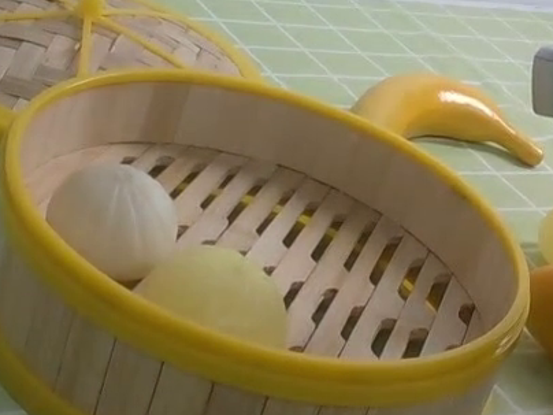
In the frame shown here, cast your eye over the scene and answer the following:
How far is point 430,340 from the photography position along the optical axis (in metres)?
0.501

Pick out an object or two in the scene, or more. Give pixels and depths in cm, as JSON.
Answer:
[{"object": "banana", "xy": [445, 110], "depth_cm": 74.3}]

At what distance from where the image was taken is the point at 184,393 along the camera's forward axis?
40.6 cm

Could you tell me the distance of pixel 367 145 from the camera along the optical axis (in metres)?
0.582

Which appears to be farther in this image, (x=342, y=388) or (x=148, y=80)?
(x=148, y=80)

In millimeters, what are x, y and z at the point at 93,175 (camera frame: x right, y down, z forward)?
(-70, -12, 473)

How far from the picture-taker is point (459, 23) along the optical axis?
3.324 feet

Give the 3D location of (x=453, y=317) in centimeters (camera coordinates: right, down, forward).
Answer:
(7.3, 4.5, 51.7)

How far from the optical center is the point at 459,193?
0.555 meters

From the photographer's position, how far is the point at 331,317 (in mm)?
501

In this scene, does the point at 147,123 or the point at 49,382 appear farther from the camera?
the point at 147,123

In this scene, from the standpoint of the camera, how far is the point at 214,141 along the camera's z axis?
589mm

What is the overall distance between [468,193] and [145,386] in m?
0.205

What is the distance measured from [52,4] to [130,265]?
0.284 meters

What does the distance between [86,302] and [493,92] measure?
540 mm

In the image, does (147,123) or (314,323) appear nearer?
(314,323)

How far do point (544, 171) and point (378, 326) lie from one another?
32.7cm

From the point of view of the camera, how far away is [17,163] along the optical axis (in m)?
0.451
